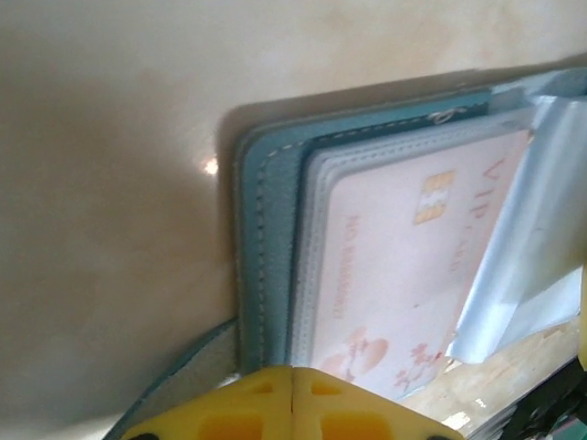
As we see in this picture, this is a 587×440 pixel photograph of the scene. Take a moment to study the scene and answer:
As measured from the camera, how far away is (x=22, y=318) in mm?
64

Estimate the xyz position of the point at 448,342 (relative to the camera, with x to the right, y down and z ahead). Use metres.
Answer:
(0.052, 0.041, 0.144)

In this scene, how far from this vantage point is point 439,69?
0.086 meters

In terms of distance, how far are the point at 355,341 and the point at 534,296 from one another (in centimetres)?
8.6

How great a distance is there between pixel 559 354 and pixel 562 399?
73 millimetres

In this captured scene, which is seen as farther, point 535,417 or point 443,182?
point 535,417

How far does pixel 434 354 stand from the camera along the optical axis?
14.3 centimetres

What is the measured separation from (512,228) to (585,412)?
30.8 cm

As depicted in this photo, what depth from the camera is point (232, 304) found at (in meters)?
0.088

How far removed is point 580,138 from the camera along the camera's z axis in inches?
4.41

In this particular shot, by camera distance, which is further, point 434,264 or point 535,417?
point 535,417

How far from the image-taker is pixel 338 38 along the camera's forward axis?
7.0cm

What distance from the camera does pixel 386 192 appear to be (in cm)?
8.5

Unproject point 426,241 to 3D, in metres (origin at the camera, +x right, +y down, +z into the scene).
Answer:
(0.031, 0.005, 0.102)

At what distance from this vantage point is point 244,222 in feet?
0.247

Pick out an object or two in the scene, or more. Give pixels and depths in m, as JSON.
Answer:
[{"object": "card holder", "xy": [263, 238], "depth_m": 0.079}, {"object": "pinkish-white credit card", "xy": [385, 271], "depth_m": 0.098}, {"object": "translucent sleeve leaf", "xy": [562, 205], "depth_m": 0.128}]

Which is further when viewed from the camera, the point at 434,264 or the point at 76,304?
the point at 434,264

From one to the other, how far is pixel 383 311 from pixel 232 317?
3.9 centimetres
